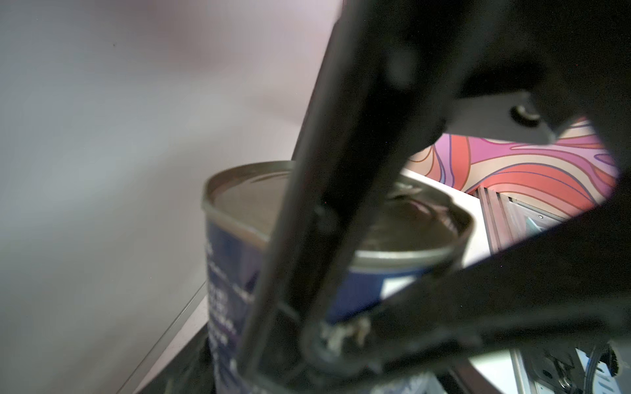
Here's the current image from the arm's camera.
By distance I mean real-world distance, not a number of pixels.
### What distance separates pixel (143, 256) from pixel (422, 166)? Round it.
25 inches.

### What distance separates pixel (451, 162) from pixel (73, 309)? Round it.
27 inches.

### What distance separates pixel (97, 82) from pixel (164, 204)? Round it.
3 inches.

